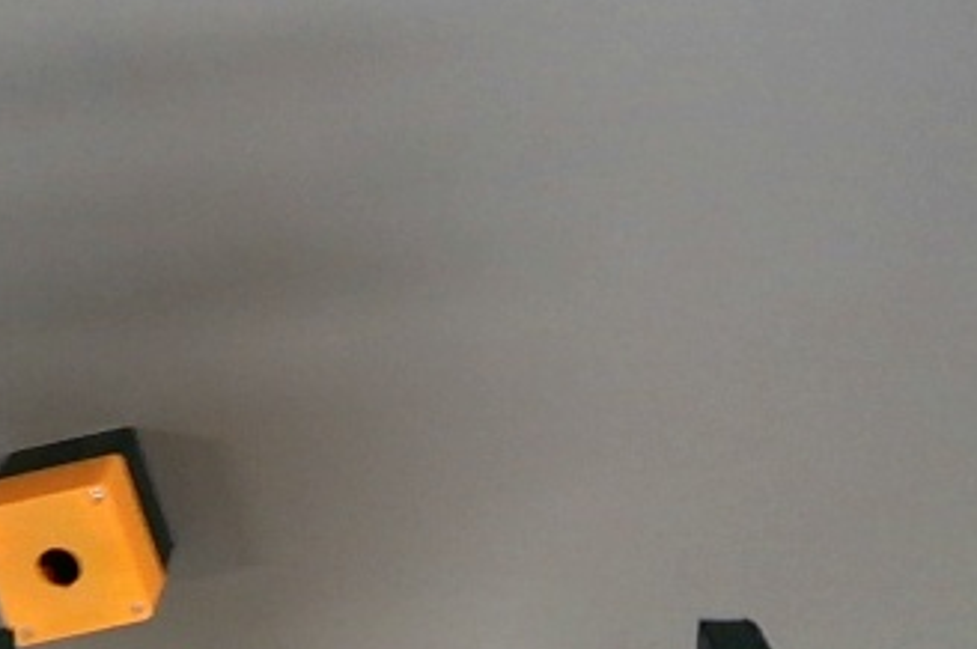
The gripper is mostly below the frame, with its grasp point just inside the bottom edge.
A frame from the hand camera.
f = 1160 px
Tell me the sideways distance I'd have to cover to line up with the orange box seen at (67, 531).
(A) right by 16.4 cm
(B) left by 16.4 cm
(B)
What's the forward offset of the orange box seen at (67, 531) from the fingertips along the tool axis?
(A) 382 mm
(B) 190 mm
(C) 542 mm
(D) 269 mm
(A)
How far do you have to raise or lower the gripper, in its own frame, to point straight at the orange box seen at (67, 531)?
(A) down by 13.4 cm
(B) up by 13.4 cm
(A)
